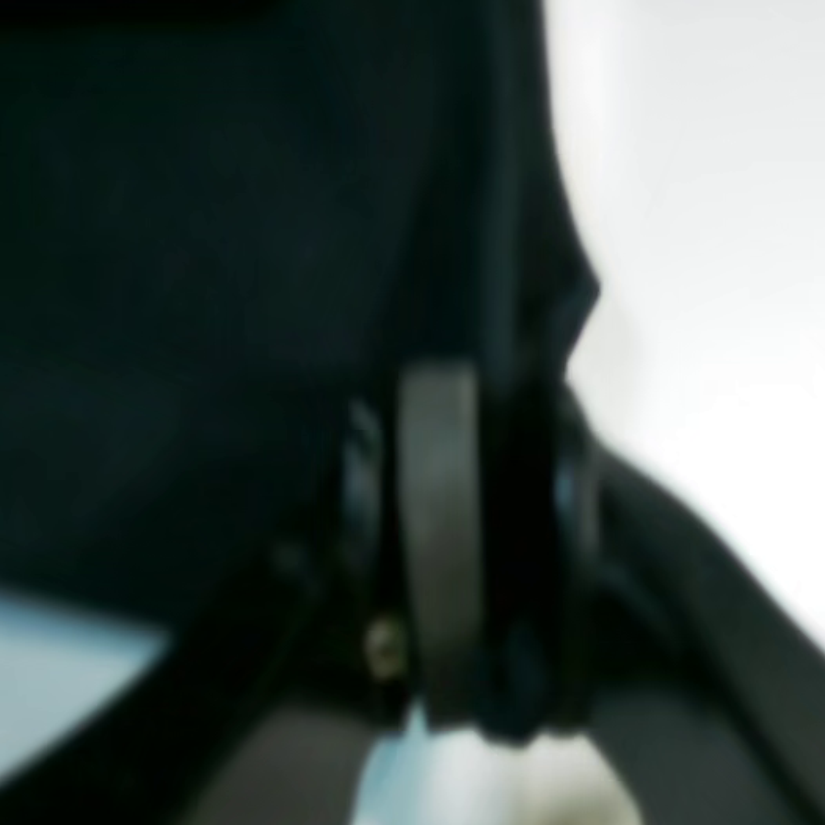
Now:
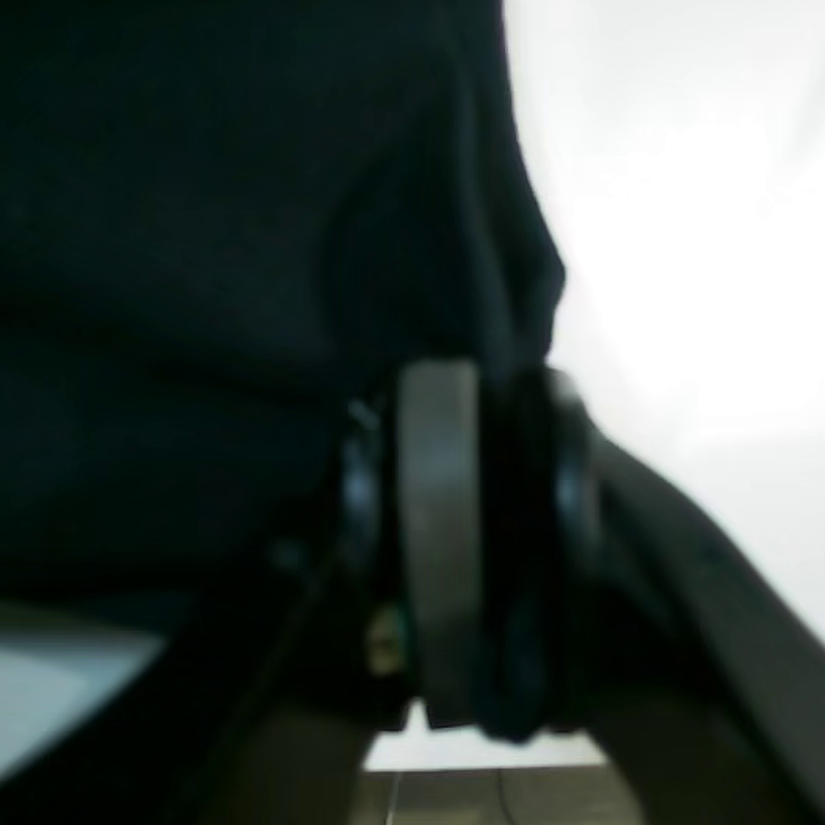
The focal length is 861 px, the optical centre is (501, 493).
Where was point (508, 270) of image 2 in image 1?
moved
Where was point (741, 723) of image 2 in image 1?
on the gripper
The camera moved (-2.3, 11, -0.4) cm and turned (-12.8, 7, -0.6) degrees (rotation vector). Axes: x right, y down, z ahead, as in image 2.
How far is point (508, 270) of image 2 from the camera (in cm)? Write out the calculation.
Match in image 1: it moved, so can't triangulate
Depth by eye ≈ 13.5 cm
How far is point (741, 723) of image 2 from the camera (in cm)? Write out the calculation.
Match in image 1: it moves with the camera, so can't triangulate
Depth by eye ≈ 6.3 cm
